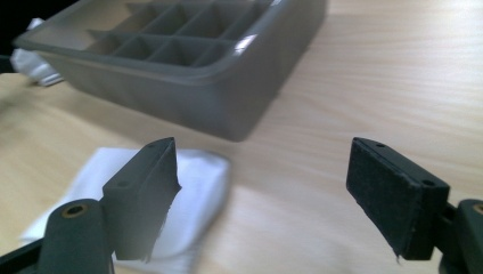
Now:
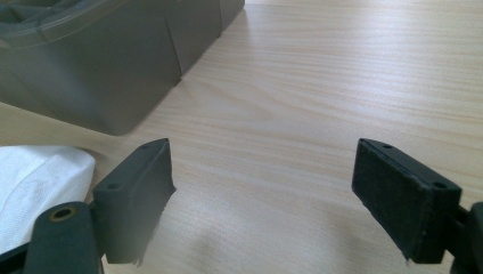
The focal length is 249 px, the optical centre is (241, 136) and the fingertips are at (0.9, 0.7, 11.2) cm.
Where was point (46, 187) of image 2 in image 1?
[201, 183]
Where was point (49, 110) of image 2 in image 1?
[181, 119]
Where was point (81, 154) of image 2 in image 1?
[215, 157]
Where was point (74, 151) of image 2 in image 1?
[208, 154]
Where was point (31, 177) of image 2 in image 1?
[187, 175]
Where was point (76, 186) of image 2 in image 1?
[223, 183]
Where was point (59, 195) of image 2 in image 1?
[213, 190]
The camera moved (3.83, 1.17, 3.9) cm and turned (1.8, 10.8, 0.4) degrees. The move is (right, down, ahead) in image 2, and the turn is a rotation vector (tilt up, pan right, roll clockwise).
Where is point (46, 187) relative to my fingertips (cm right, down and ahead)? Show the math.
In image 1: (201, 183)
Lens distortion: small
Corrected for the turn = (201, 183) rotated by (-1.8, -10.8, -0.4) degrees = (151, 194)
Parallax in x = 151 - 46 = 105 px
Pixels from centre = 151 - 241 = -90 px
Depth = (focal length * move right - pixels from centre * move ahead) / parallax = (249 * 3.83 - (-90) * 3.9) / 105 = (953.67 - (-351)) / 105 = 1304.67 / 105 = 12.4 cm
Right of the camera = (x - centre x) * depth / focal length = (46 - 241) * 12.4 / 249 = -9.7 cm
Down from the camera = (y - centre y) * depth / focal length = (187 - 136) * 12.4 / 249 = 2.5 cm
From the fingertips = (right, down, depth) - fingertips = (-9.7, 2.5, 12.4) - (0.9, 0.7, 11.2) = (-10.6, 1.8, 1.2) cm
Would closing now pinch that exact spot? no
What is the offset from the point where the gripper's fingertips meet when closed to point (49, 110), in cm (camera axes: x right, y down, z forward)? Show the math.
In image 1: (181, 119)
Lens distortion: small
Corrected for the turn = (181, 119) rotated by (-1.8, -10.8, -0.4) degrees = (128, 127)
Parallax in x = 128 - 49 = 79 px
Pixels from centre = 128 - 241 = -113 px
Depth = (focal length * move right - pixels from centre * move ahead) / parallax = (249 * 3.83 - (-113) * 3.9) / 79 = (953.67 - (-440.7)) / 79 = 1394.37 / 79 = 17.7 cm
Right of the camera ~ -13.8 cm
Down from the camera ~ -1.9 cm
From the fingertips = (right, down, depth) - fingertips = (-13.8, -1.9, 17.7) - (0.9, 0.7, 11.2) = (-14.7, -2.6, 6.5) cm
Would closing now pinch that exact spot? no
